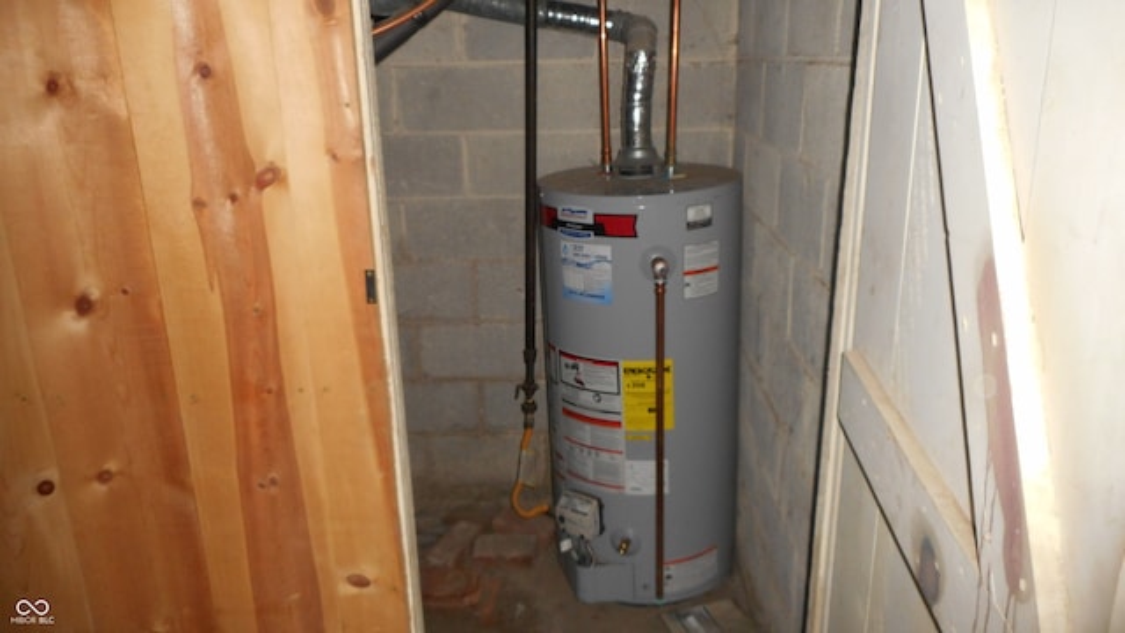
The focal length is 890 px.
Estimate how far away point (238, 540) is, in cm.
189.6
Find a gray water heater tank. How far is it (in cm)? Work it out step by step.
Pixel: (624, 375)
Endpoints: (638, 178), (642, 603)
Size in the image = √((642 - 638)² + (603 - 178)²) = 425 px
Real size ≈ 121.4 cm
Distance = focal length × real size / size in the image = 890 × 121.4 / 425 = 254.2 cm
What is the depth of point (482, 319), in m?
3.142
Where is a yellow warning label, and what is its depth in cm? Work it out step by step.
Pixel: (644, 394)
Endpoints: (640, 361), (649, 429)
Size in the image = √((649 - 640)² + (429 - 361)²) = 69 px
Real size ≈ 19.5 cm
Distance = focal length × real size / size in the image = 890 × 19.5 / 69 = 251.5 cm
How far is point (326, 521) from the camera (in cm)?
189.2
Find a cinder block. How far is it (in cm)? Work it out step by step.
Pixel: (461, 97)
Endpoints: (399, 101), (522, 92)
Size in the image = √((522 - 399)² + (101 - 92)²) = 123 px
Real size ≈ 40.2 cm
Distance = focal length × real size / size in the image = 890 × 40.2 / 123 = 290.9 cm
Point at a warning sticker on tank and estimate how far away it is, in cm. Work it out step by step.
Pixel: (593, 449)
Endpoints: (565, 407), (619, 489)
Size in the image = √((619 - 565)² + (489 - 407)²) = 98 px
Real size ≈ 29.1 cm
Distance = focal length × real size / size in the image = 890 × 29.1 / 98 = 264.3 cm
